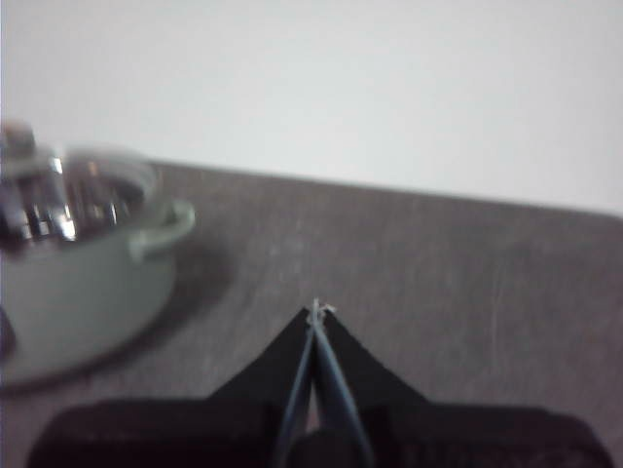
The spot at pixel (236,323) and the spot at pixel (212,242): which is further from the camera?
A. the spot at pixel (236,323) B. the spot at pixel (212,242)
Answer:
B. the spot at pixel (212,242)
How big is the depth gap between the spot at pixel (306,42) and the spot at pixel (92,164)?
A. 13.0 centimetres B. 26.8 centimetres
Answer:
B. 26.8 centimetres
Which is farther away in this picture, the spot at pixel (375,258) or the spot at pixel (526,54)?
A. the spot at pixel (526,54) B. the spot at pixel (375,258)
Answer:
A. the spot at pixel (526,54)
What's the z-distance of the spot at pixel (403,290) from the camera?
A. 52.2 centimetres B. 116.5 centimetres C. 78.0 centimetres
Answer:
A. 52.2 centimetres
